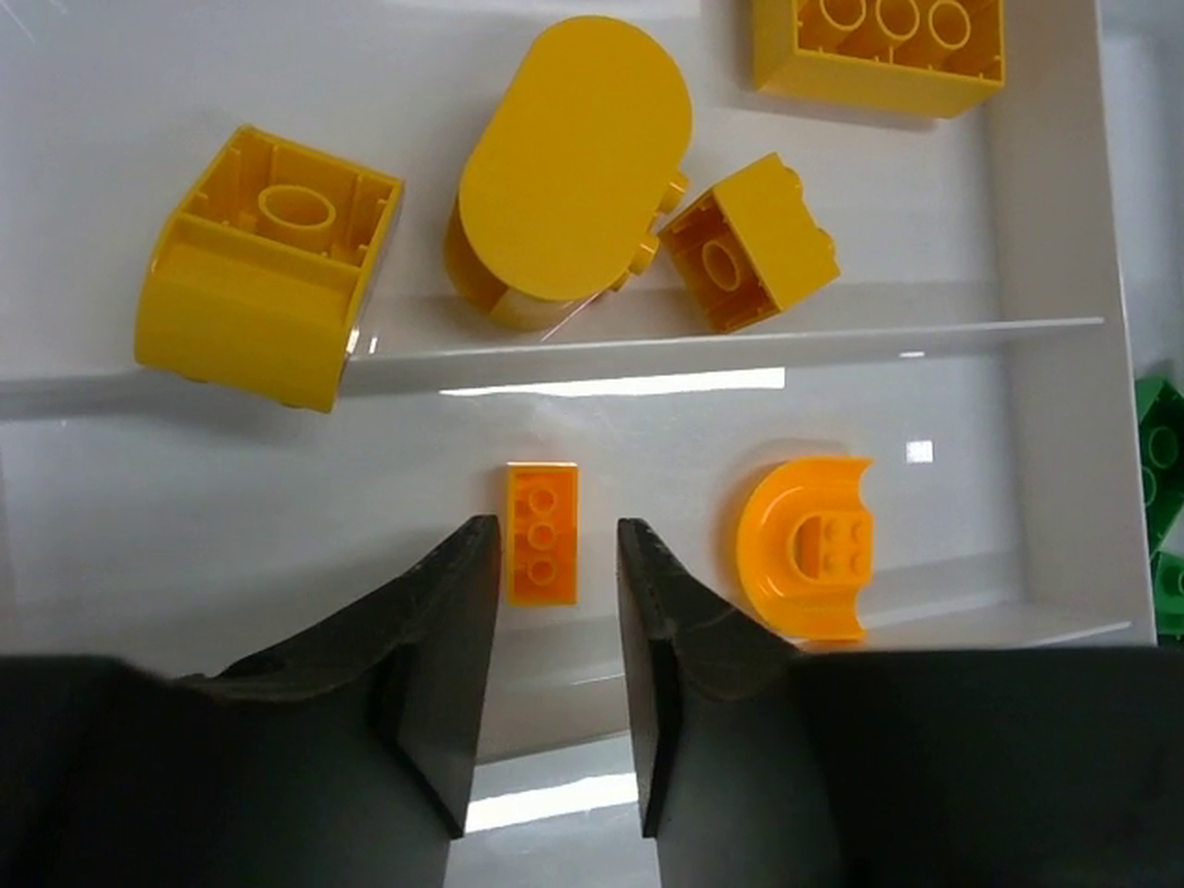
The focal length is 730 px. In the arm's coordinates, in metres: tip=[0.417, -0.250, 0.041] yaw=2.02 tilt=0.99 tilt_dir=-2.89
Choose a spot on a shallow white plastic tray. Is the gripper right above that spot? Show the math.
Shallow white plastic tray: pixel (187, 522)
Where the gripper would land: (549, 531)
Offset right in the image: about -0.077 m
Offset up in the image: about 0.002 m
Image right, in the arm's axes = (cos(yaw), sin(yaw)) = (cos(2.02), sin(2.02)) = (-0.434, 0.901)
Image up, in the arm's axes = (-sin(yaw), cos(yaw)) = (-0.901, -0.434)
Move = offset right * image right + offset up * image up = -0.077 * (-0.434, 0.901) + 0.002 * (-0.901, -0.434) = (0.032, -0.070) m
Goal = tip + move = (0.417, -0.250) + (0.032, -0.070) = (0.449, -0.320) m
Distance to move = sqrt(0.032^2 + (-0.070)^2) = 0.077 m
Lined up (within 0.02 m)? 0.077 >= 0.02, so no
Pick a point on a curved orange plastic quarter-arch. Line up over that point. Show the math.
Curved orange plastic quarter-arch: pixel (803, 537)
Where the gripper would land: (549, 531)
Offset right in the image: about 0.068 m
Offset up in the image: about -0.003 m
Image right, in the arm's axes = (cos(yaw), sin(yaw)) = (cos(2.02), sin(2.02)) = (-0.434, 0.901)
Image up, in the arm's axes = (-sin(yaw), cos(yaw)) = (-0.901, -0.434)
Move = offset right * image right + offset up * image up = 0.068 * (-0.434, 0.901) + (-0.003) * (-0.901, -0.434) = (-0.027, 0.063) m
Goal = tip + move = (0.417, -0.250) + (-0.027, 0.063) = (0.390, -0.187) m
Distance to move = sqrt((-0.027)^2 + 0.063^2) = 0.069 m
Already lined up (within 0.02 m)? 0.069 >= 0.02, so no
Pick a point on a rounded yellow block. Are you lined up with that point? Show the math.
Rounded yellow block: pixel (568, 176)
Where the gripper would land: (549, 531)
Offset right in the image: about -0.001 m
Offset up in the image: about 0.072 m
Image right, in the arm's axes = (cos(yaw), sin(yaw)) = (cos(2.02), sin(2.02)) = (-0.434, 0.901)
Image up, in the arm's axes = (-sin(yaw), cos(yaw)) = (-0.901, -0.434)
Move = offset right * image right + offset up * image up = -0.001 * (-0.434, 0.901) + 0.072 * (-0.901, -0.434) = (-0.064, -0.032) m
Goal = tip + move = (0.417, -0.250) + (-0.064, -0.032) = (0.353, -0.282) m
Distance to move = sqrt((-0.064)^2 + (-0.032)^2) = 0.072 m
Lined up (within 0.02 m)? 0.072 >= 0.02, so no
